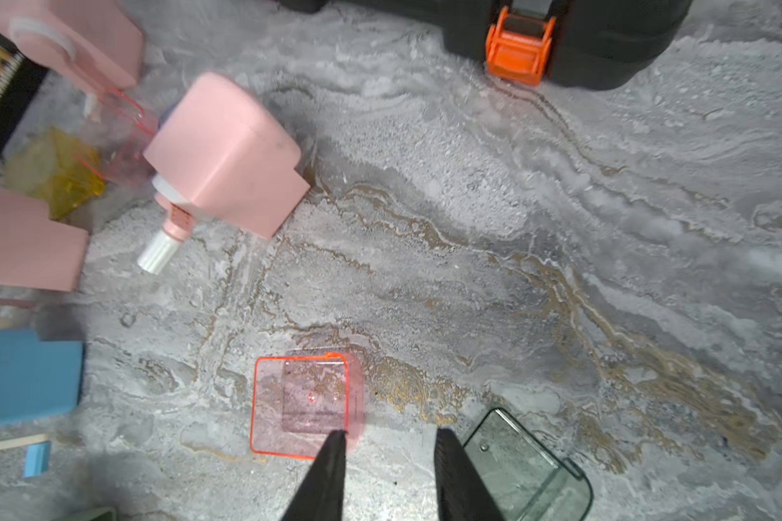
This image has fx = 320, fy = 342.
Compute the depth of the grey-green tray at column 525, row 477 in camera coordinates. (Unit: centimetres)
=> 18.2 cm
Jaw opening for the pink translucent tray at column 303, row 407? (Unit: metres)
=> 0.080 m
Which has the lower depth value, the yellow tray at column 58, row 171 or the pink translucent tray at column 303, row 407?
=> the pink translucent tray
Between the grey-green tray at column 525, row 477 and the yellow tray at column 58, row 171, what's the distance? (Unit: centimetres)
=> 39.5 cm
